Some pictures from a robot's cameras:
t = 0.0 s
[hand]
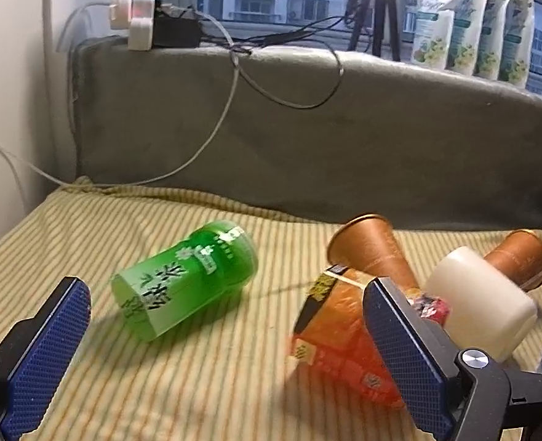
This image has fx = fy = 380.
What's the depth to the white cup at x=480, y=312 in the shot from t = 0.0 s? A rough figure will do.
About 26 centimetres.
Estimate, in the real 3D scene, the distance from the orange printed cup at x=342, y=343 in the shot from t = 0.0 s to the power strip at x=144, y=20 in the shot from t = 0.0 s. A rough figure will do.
About 43 centimetres.
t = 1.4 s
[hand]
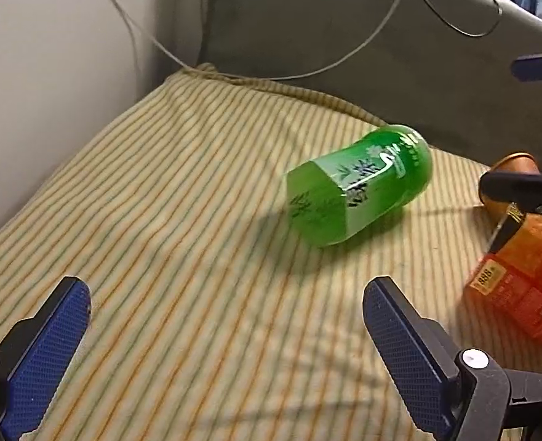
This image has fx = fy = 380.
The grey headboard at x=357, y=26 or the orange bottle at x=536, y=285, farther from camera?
The grey headboard.
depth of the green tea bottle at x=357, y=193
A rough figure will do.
About 23 centimetres.
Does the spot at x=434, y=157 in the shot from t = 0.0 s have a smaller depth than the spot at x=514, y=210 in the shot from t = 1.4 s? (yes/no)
No.
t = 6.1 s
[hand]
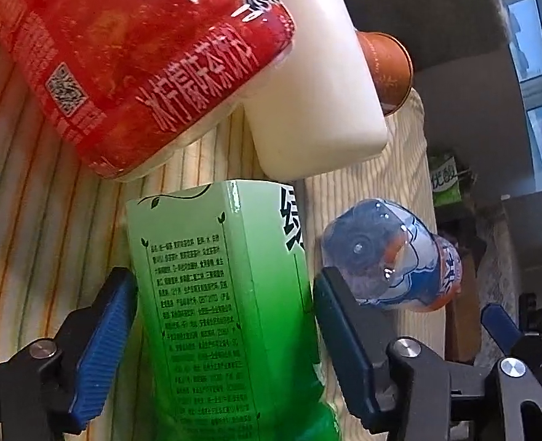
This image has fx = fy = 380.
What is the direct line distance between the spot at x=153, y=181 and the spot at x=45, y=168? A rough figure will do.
About 5 centimetres.
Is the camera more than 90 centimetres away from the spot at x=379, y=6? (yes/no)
No.
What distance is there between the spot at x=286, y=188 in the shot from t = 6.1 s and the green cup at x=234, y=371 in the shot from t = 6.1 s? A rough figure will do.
About 6 centimetres.
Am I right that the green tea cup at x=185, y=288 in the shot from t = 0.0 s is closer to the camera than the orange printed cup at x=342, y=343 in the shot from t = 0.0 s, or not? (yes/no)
No.
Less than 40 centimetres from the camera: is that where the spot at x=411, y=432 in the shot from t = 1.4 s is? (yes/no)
Yes.
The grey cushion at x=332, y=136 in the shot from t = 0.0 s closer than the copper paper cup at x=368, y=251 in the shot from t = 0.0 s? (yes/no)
No.
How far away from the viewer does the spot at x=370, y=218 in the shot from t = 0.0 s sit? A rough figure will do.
About 35 centimetres.
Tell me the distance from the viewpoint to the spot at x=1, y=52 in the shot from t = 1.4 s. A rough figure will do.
About 20 centimetres.
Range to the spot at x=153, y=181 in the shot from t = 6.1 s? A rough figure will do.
About 15 centimetres.
